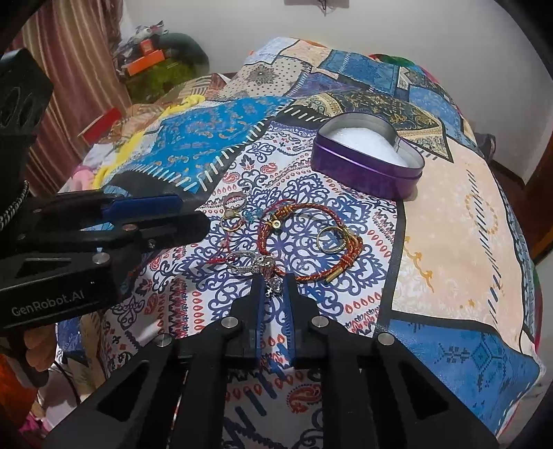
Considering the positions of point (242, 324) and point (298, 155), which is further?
point (298, 155)

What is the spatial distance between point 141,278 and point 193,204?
0.276 ft

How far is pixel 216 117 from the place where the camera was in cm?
28.3

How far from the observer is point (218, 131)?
0.26 metres

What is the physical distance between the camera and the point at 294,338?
7.2 cm

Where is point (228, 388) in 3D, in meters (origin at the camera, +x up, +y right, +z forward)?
(-0.075, -0.019, 0.078)

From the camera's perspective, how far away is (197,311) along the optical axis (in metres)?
0.11

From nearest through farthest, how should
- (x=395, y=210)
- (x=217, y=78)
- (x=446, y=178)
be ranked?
(x=395, y=210) → (x=446, y=178) → (x=217, y=78)

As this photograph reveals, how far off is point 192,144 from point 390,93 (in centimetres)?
59.4

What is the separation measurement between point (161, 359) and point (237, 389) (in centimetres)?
4.5

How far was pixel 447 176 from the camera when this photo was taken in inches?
6.86

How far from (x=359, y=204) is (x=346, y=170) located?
0.03m

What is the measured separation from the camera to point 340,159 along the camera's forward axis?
15.6cm

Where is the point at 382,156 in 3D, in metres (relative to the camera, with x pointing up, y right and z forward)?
(0.065, 0.102, 0.166)

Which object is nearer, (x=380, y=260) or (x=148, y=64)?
(x=380, y=260)

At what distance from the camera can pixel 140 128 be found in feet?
2.25

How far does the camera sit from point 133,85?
1142 millimetres

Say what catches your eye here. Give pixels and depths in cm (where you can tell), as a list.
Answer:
- gold ring (332, 238)
- curtain (80, 69)
- purple heart-shaped tin (368, 162): 14.4 cm
